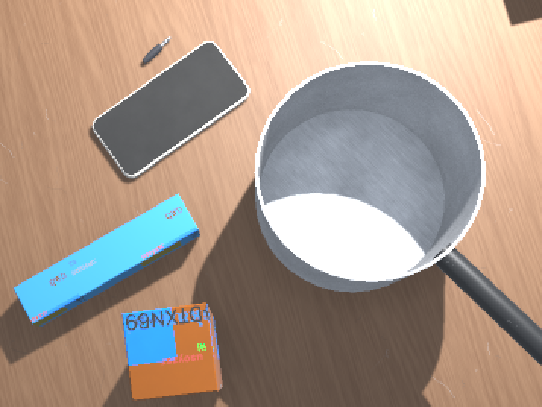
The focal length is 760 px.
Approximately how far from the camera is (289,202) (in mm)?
803

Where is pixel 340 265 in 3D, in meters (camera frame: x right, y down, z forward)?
(0.070, 0.063, 0.791)

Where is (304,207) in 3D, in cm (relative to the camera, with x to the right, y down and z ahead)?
(3.3, 0.5, 80.3)

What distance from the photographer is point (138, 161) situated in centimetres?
80.2

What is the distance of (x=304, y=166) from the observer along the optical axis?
31.97 inches

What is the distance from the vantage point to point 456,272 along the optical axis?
0.68 meters

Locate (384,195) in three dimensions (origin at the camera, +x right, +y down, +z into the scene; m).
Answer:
(0.115, -0.007, 0.809)

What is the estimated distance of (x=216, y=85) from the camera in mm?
823

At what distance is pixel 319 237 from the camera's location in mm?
796

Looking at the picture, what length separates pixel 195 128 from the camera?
812 millimetres

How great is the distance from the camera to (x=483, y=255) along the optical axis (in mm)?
803

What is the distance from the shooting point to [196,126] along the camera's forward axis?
813 mm
